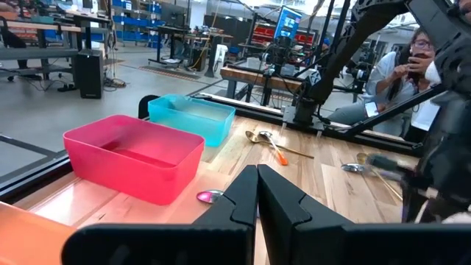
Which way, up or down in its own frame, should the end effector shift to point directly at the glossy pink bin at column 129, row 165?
down

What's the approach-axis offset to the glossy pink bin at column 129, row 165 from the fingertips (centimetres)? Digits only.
18.9

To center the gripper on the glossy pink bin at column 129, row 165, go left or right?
left

